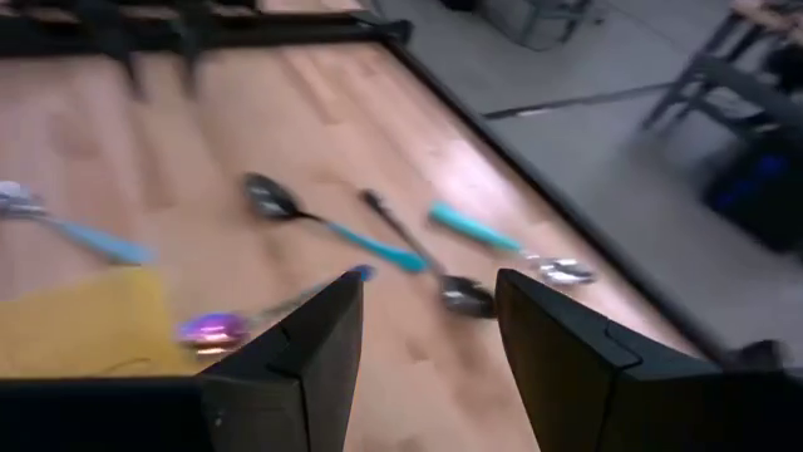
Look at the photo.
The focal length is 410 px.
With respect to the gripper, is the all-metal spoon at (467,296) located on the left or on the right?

right

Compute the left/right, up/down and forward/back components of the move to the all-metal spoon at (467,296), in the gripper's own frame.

right 2.1 inches / down 5.8 inches / forward 9.6 inches

